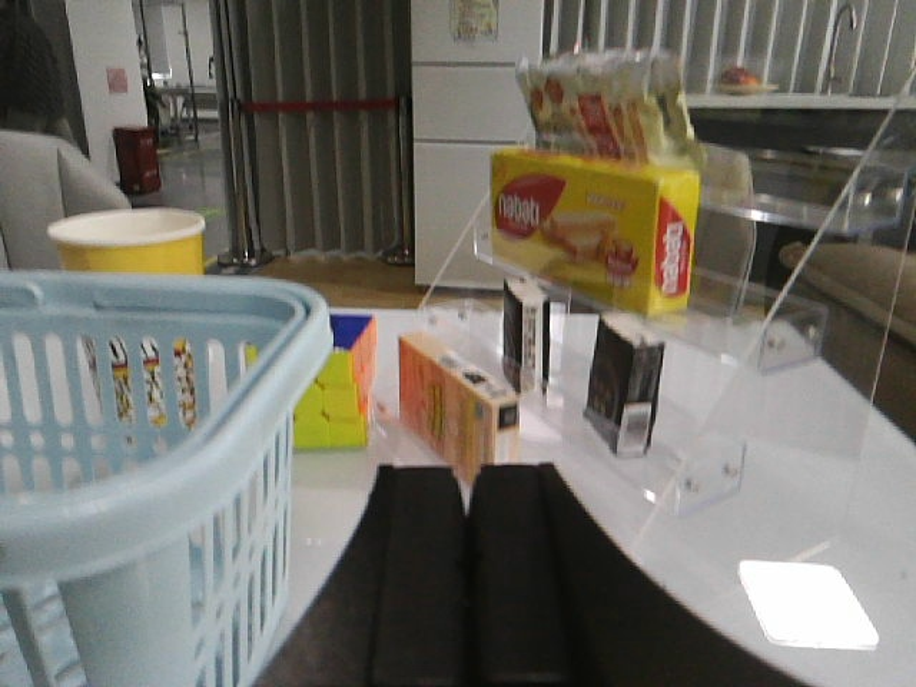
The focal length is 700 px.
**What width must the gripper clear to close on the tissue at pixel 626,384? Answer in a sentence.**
The estimated width of the tissue at pixel 626,384 is 4.8 cm.

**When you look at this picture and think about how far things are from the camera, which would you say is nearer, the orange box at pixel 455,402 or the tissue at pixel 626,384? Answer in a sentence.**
Checking the orange box at pixel 455,402 against the tissue at pixel 626,384, the one with less depth is the tissue.

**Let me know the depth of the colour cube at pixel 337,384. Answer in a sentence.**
The estimated depth of the colour cube at pixel 337,384 from the camera is 57.6 cm.

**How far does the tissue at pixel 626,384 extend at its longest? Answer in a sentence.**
Lengthwise, the tissue at pixel 626,384 comes in at around 8.2 cm.

